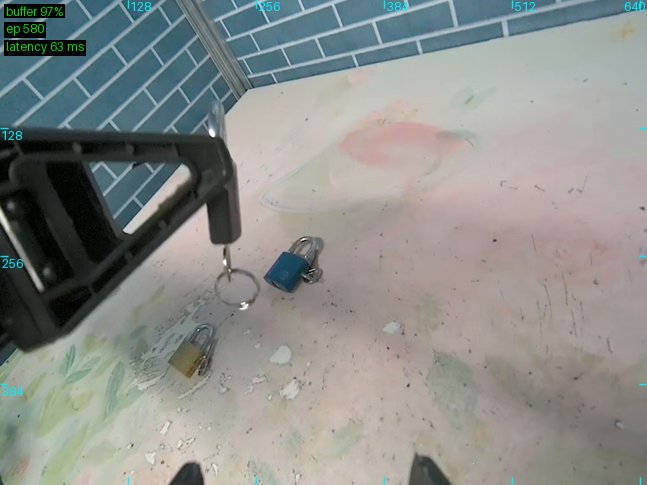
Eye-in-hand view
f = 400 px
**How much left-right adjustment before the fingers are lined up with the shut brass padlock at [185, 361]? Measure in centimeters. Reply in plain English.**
Best guess: 11.1 cm left.

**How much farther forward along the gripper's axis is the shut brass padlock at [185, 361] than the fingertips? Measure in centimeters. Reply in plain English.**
Estimated 24.5 cm.

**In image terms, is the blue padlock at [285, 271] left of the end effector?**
yes

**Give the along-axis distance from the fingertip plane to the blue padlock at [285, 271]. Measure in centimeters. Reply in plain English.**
About 28.7 cm along the axis.

